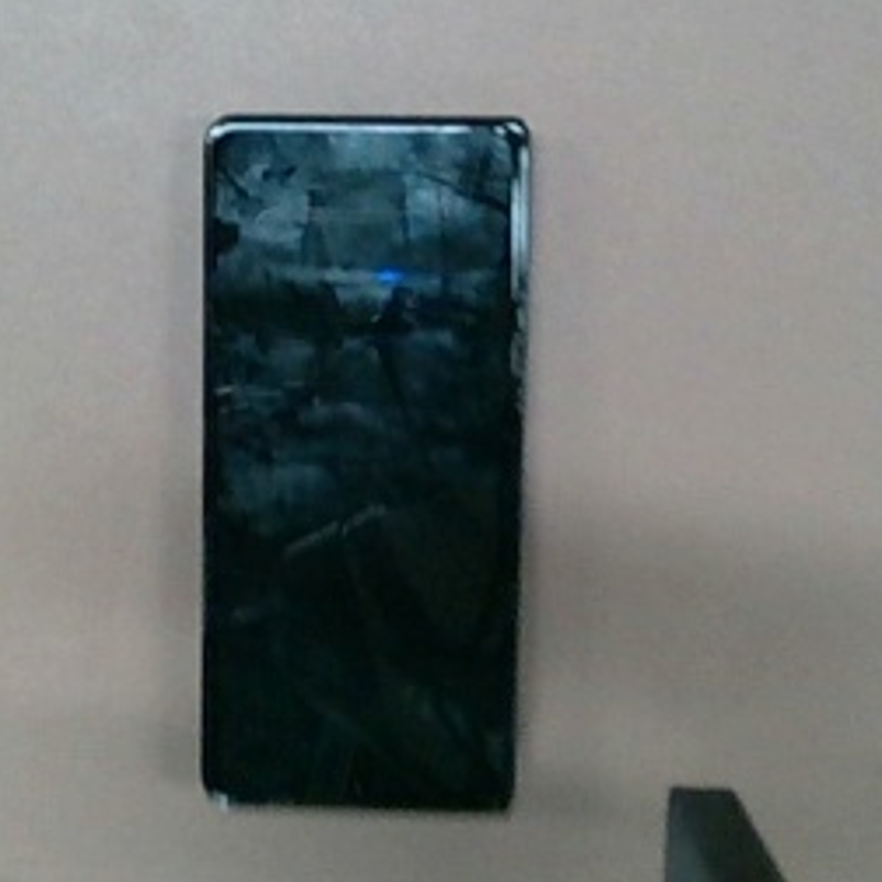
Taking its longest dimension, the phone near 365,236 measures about 0.15m.
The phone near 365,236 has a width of 0.07m.
